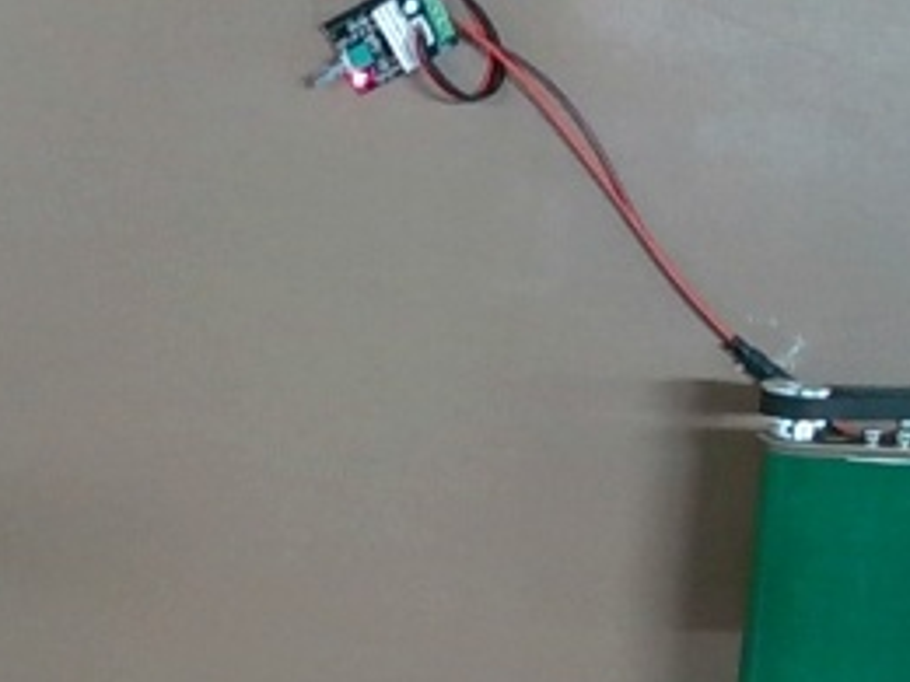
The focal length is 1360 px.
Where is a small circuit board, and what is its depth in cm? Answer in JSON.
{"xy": [400, 29], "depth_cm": 58.2}
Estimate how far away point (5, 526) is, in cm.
60.9
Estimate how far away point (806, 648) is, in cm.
55.9
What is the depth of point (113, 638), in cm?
61.7
